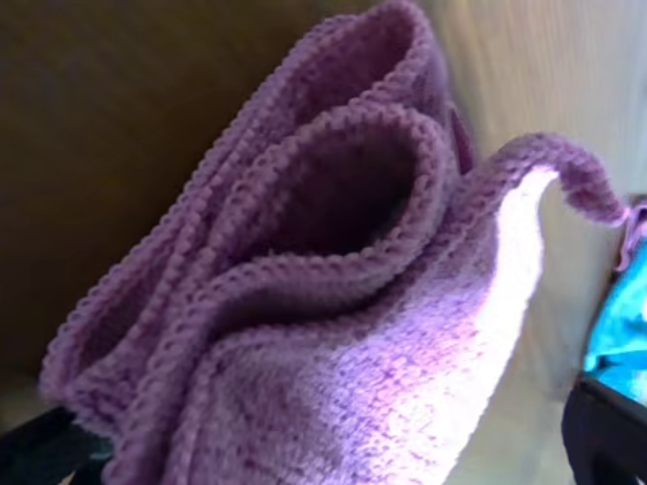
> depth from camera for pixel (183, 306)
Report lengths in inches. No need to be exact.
3
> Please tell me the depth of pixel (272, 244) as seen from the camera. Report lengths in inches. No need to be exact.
3
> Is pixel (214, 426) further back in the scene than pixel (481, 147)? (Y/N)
N
